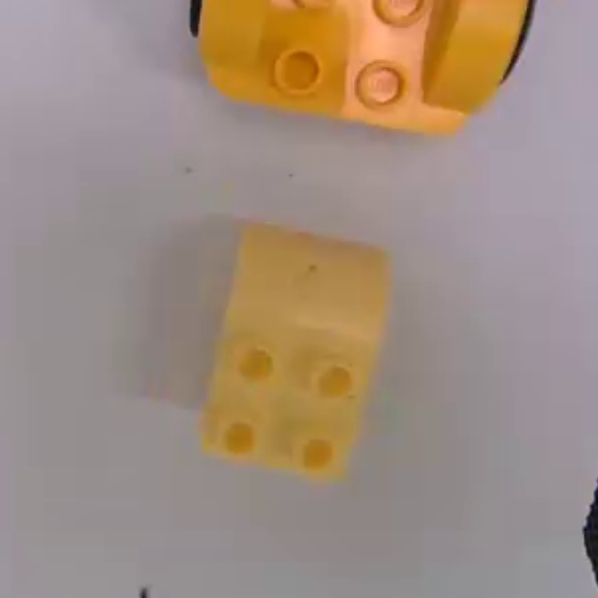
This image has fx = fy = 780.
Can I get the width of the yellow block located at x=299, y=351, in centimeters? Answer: 3.0 centimeters
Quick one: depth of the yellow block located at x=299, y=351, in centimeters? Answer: 15.2 centimeters
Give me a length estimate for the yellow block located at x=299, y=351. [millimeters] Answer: 48 millimeters
